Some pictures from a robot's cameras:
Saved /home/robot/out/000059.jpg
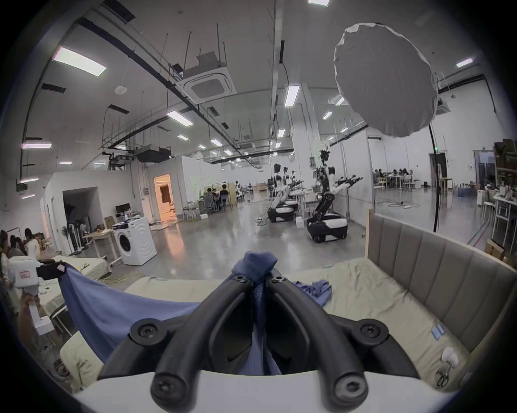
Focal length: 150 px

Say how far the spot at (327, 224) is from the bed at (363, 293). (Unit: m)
1.81 metres
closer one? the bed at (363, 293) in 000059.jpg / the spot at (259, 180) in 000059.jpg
The bed at (363, 293) in 000059.jpg
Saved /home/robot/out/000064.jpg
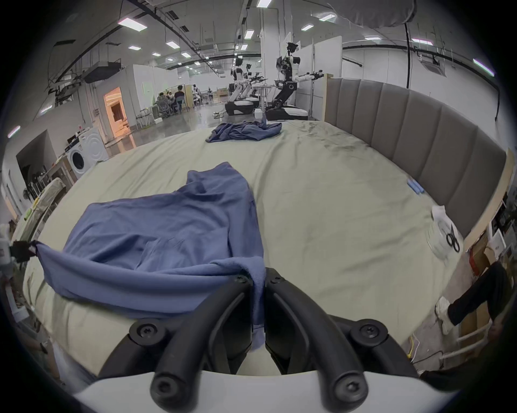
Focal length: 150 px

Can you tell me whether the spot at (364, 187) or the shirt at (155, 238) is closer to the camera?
The shirt at (155, 238)
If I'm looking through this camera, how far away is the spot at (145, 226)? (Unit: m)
0.27 metres
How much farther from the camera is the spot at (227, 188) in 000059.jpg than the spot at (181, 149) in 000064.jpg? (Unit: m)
6.91 metres
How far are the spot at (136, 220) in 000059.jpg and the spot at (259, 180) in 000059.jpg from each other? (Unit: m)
6.46 metres
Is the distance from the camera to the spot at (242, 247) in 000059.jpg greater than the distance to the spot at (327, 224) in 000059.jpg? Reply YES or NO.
YES
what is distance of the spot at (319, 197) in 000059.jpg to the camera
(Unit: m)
2.53 metres
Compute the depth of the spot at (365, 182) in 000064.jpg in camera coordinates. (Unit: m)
0.38 metres
